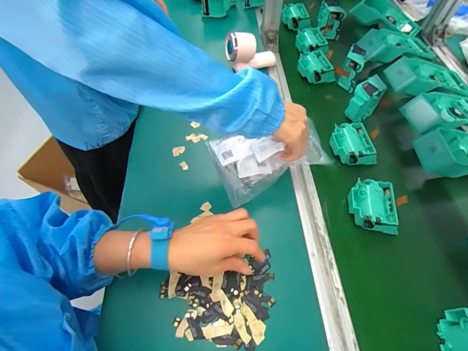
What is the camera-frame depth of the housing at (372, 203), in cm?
43.3
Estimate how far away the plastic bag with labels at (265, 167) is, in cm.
48.0
